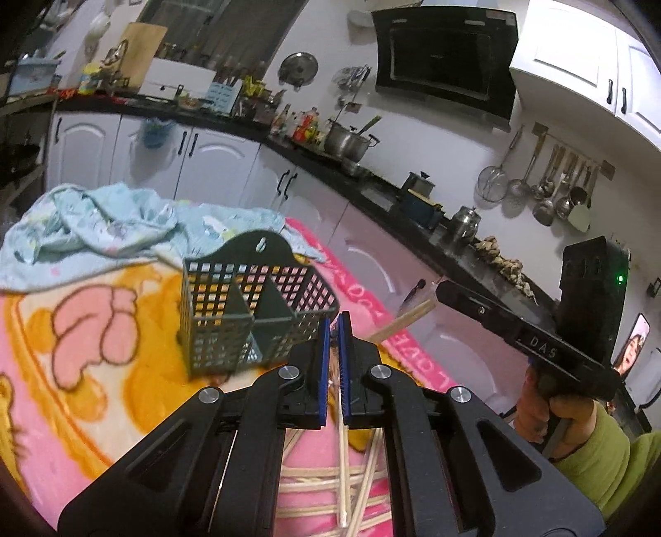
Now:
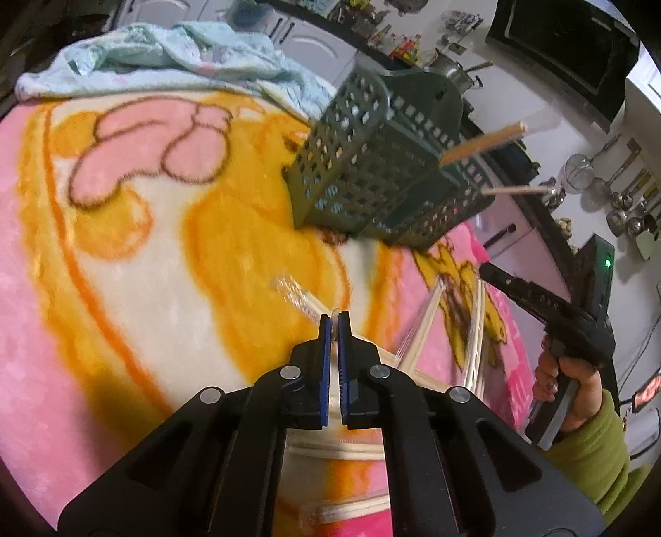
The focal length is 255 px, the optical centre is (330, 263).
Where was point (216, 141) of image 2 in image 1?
[129, 325]
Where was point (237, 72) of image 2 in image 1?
[134, 246]
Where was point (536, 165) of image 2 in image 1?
[438, 207]
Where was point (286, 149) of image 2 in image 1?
[178, 313]
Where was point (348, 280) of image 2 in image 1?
hidden
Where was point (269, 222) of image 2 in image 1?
[171, 381]
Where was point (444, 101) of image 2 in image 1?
[268, 248]
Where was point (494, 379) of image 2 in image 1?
hidden
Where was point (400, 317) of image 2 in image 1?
hidden
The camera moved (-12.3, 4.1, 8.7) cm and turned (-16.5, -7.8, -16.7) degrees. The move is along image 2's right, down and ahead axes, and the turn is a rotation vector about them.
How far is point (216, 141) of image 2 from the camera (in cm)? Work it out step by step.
In image 1: (129, 325)
Lens distortion: too large to triangulate
Depth ≈ 19.6 cm
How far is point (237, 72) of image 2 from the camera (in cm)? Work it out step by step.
In image 1: (134, 246)
Lens distortion: too large to triangulate
Depth ≈ 24.9 cm
